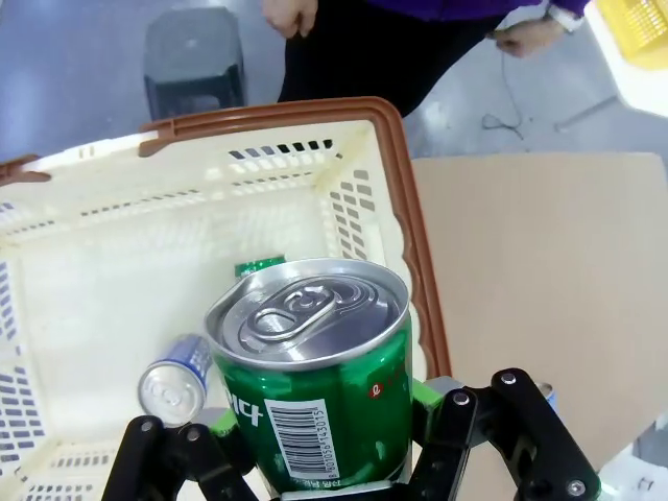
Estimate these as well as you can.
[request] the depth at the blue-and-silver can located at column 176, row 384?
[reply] It's 9.5 inches away.
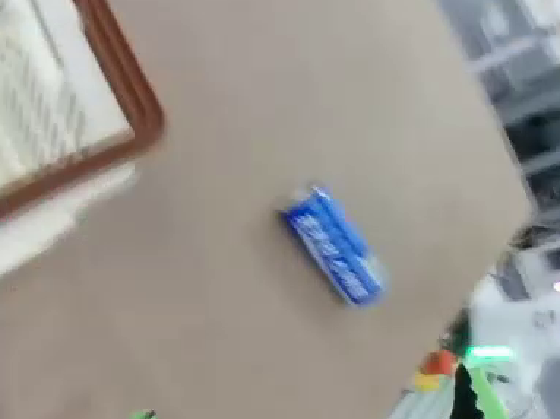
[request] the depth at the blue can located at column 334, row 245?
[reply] It's 21.4 inches away.
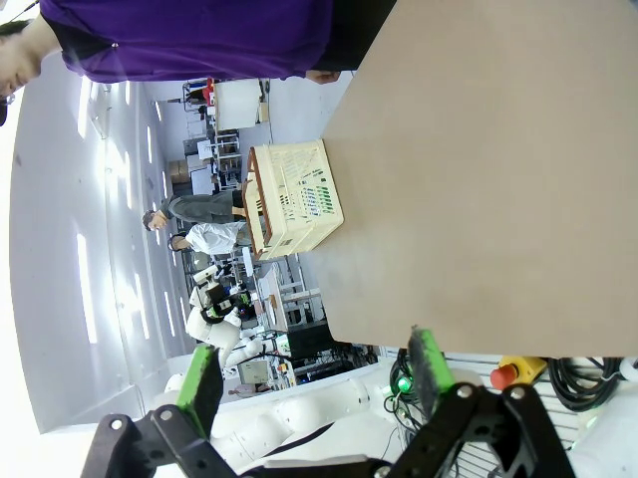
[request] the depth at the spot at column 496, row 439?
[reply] It's 3.6 inches away.
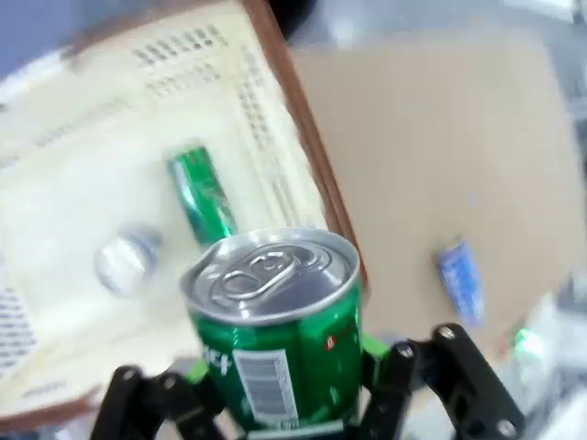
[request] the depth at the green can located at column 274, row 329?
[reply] It's 3.7 inches away.
